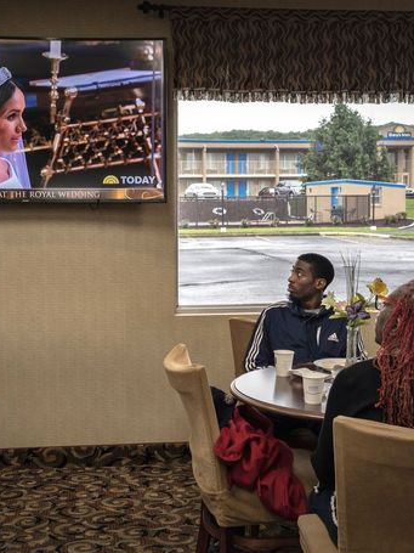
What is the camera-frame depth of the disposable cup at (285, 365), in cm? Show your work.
Edge pixels: (283, 349), (283, 377)
True span across the line of sight ≈ 11.5 cm
Span in pixels = 377 - 349 = 28 px
Focal length ≈ 750 px
Distance = focal length × true span / span in pixels = 750 × 11.5 / 28 = 308.0 cm
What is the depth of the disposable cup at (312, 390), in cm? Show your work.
Edge pixels: (315, 372), (314, 405)
True span across the line of sight ≈ 11.8 cm
Span in pixels = √((315 - 314)² + (405 - 372)²) = 33 px
Distance = focal length × true span / span in pixels = 750 × 11.8 / 33 = 268.2 cm
